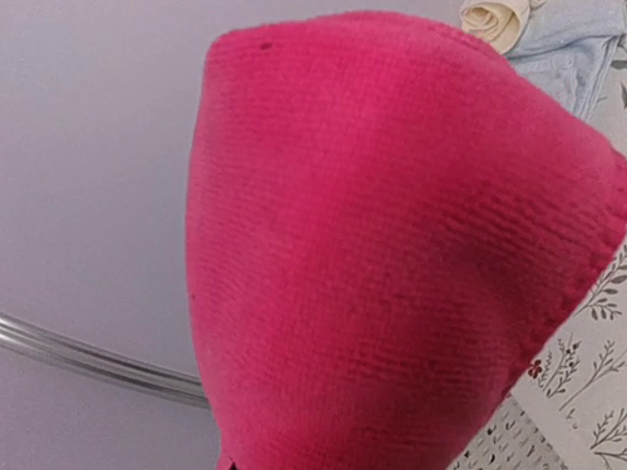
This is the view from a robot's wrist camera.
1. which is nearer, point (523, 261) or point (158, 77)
Point (523, 261).
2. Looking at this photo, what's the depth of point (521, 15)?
34.6cm.
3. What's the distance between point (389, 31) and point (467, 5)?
42.2cm.
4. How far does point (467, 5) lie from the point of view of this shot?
38.0cm.
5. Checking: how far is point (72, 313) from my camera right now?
50.9cm.
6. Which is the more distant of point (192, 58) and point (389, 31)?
Point (192, 58).
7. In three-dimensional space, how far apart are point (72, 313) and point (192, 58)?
36.5cm.
